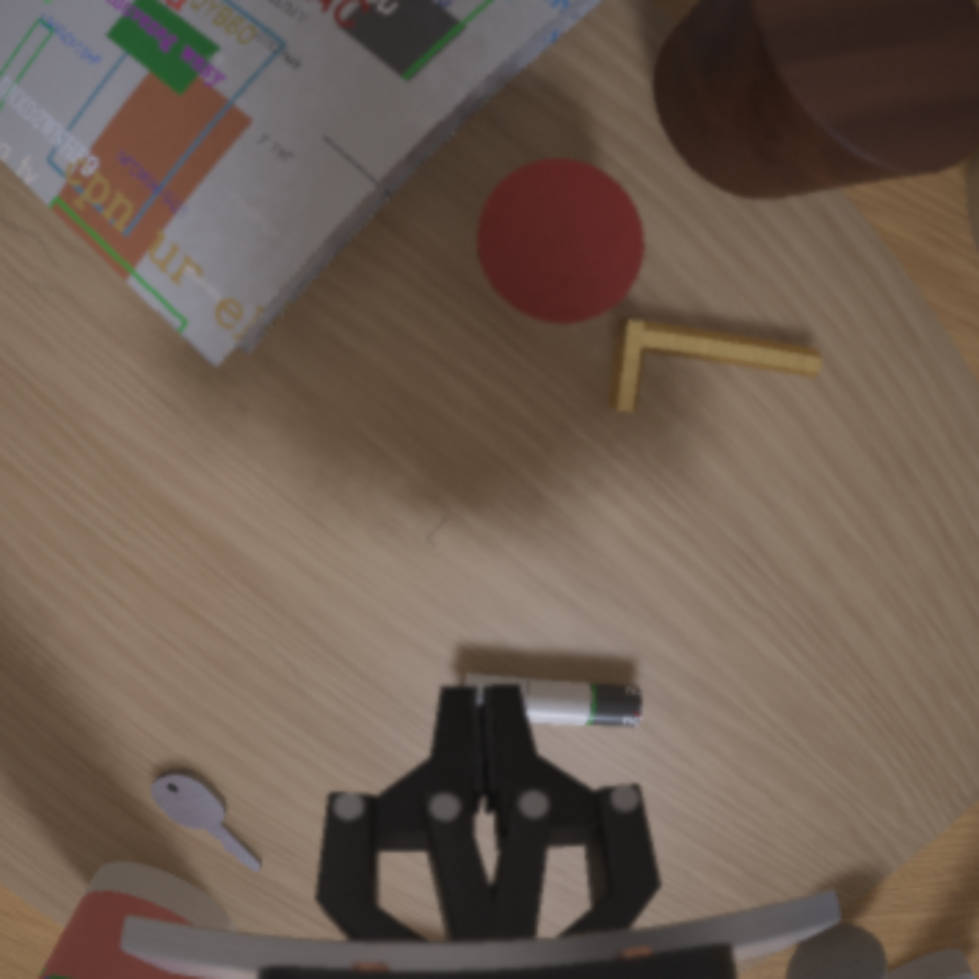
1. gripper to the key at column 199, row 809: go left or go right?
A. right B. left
B
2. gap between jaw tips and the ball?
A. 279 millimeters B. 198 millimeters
B
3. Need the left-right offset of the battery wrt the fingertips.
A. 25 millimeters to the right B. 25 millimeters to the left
A
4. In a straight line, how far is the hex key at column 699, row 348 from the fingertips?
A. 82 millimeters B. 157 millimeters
A
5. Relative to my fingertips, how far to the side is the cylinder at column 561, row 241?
12 millimeters to the right
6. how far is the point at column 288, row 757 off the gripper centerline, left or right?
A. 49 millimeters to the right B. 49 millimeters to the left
B
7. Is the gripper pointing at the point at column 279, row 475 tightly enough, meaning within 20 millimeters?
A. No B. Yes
A
